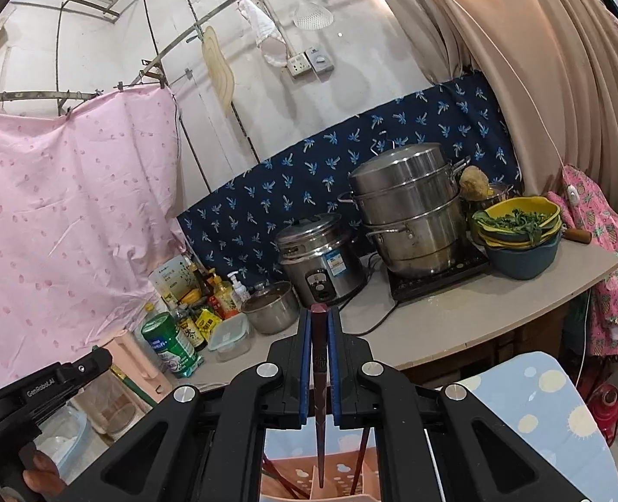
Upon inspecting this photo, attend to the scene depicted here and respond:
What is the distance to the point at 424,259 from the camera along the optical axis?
63.0 centimetres

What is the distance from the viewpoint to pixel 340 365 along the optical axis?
0.083m

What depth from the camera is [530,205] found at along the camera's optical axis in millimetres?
530

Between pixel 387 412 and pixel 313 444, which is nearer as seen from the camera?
pixel 387 412

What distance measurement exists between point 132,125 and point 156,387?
102.9 cm

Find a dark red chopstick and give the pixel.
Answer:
[320, 397]

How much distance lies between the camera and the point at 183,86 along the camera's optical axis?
1033mm

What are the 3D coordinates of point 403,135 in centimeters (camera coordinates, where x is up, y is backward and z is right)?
(41.8, -85.9, 33.8)

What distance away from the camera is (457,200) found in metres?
0.597

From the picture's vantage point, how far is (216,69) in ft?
2.582

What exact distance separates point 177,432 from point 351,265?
793 mm

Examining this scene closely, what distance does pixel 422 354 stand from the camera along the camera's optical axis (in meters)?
0.477

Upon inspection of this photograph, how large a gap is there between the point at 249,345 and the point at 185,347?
22.3 centimetres

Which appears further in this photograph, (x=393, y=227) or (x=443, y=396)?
(x=393, y=227)

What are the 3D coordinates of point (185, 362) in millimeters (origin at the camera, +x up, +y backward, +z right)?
(-364, -760, -410)

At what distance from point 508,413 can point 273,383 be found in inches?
17.13

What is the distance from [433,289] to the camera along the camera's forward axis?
64.4 centimetres

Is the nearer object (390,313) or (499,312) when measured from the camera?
(499,312)
